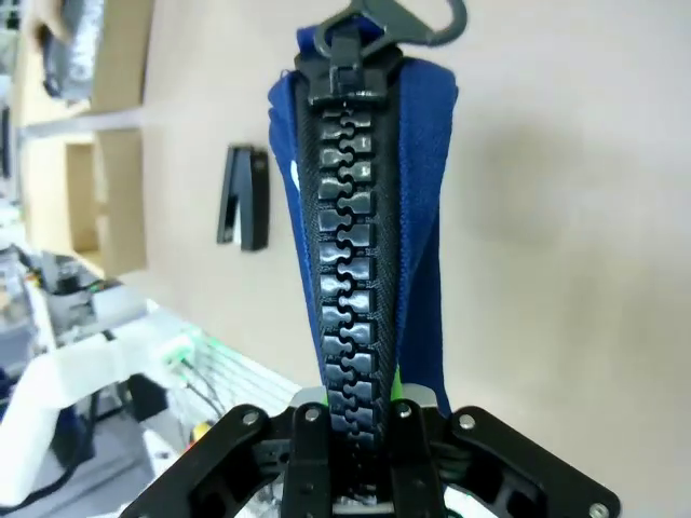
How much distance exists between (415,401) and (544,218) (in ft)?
0.70

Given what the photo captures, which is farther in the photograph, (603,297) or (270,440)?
(603,297)

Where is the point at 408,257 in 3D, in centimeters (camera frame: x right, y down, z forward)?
(1.7, -0.3, 10.2)

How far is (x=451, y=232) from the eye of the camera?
31.3 cm

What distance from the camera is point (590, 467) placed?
279mm

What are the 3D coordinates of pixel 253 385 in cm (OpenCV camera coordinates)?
(-18.8, 23.8, 76.1)

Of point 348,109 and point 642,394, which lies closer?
point 348,109

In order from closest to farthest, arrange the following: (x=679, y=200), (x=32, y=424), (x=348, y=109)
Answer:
(x=348, y=109), (x=679, y=200), (x=32, y=424)

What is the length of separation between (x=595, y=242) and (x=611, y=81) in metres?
0.12

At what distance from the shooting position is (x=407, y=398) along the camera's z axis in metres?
0.11

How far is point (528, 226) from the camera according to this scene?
275 millimetres

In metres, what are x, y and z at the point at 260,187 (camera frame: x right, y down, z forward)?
(-0.090, -0.086, 0.403)

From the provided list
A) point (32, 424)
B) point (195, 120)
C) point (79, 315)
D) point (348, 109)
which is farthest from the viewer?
point (79, 315)

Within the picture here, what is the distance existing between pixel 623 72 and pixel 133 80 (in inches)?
24.67

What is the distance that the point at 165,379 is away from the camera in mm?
819

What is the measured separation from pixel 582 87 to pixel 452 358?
0.25 meters

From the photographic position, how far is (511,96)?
0.26m

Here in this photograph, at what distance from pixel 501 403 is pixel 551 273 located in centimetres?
12.8

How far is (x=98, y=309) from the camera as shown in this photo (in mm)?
2105

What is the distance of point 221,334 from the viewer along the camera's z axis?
540 millimetres

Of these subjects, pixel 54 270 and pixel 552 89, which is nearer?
pixel 552 89

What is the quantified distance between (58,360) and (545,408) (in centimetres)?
79.2

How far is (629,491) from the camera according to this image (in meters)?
0.26
